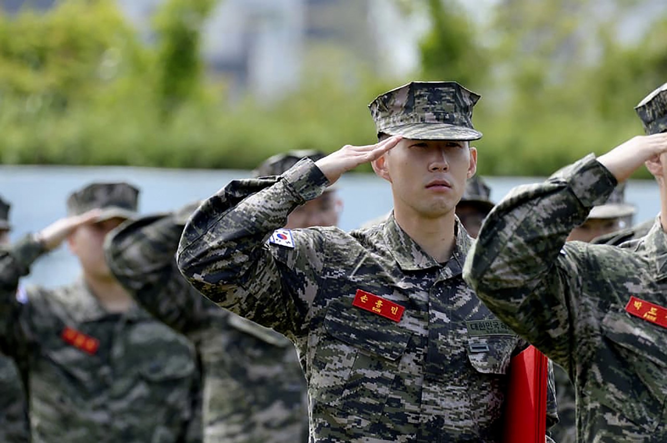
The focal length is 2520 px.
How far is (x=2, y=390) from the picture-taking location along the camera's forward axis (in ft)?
53.2

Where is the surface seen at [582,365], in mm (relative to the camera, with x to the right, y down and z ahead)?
(756, 436, 7633)

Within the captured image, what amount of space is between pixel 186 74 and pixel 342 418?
27634 millimetres

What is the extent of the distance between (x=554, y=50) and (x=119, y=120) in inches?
972

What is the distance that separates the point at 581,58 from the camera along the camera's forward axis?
51437 millimetres

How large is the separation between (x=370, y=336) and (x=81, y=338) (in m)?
7.02

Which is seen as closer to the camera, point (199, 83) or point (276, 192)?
point (276, 192)

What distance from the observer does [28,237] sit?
14508 millimetres

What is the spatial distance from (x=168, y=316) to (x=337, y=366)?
17.8 feet

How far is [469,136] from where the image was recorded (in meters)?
8.52

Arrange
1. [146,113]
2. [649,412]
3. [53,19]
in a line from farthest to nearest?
1. [53,19]
2. [146,113]
3. [649,412]

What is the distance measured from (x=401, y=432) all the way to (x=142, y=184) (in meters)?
13.1

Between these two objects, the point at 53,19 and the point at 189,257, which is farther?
the point at 53,19

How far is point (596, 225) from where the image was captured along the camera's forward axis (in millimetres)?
14500

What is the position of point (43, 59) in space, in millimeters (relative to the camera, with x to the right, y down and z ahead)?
(-5216, -2910, 45250)

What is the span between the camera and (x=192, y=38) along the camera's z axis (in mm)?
36031

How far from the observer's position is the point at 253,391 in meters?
13.5

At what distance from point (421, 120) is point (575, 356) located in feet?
4.72

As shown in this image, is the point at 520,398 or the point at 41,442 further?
the point at 41,442

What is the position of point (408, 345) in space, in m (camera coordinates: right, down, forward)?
(0.25, 0.42, 8.49)

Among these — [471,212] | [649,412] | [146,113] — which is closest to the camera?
[649,412]

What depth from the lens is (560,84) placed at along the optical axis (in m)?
49.9

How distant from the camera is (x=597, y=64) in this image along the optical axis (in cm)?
4900
